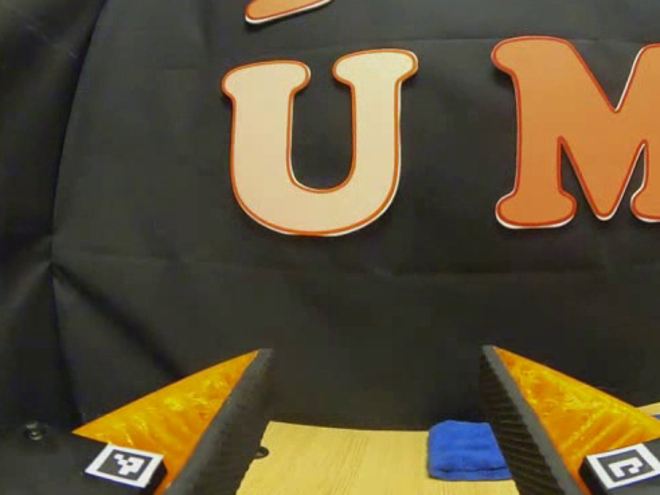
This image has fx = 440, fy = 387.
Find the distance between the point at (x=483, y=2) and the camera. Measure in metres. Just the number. 0.562
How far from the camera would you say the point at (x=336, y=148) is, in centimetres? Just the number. 65.2
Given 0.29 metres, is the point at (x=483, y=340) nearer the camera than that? nope
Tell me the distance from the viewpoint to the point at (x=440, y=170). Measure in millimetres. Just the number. 604
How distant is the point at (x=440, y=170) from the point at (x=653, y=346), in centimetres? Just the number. 48.6
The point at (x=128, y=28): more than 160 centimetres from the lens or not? nope
